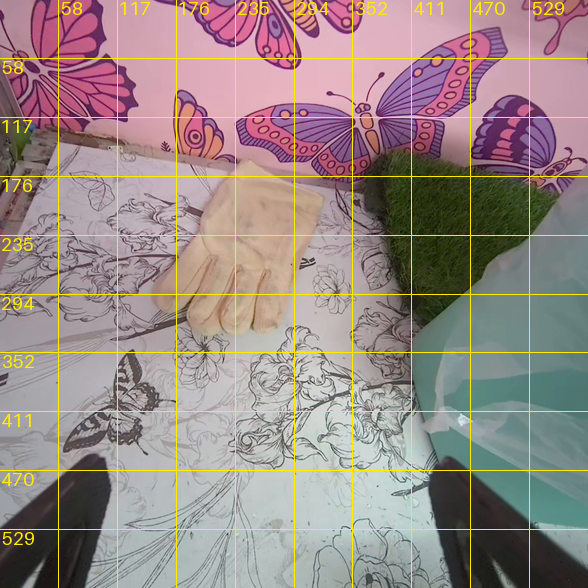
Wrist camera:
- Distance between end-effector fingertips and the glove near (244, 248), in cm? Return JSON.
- {"value_cm": 31.7}
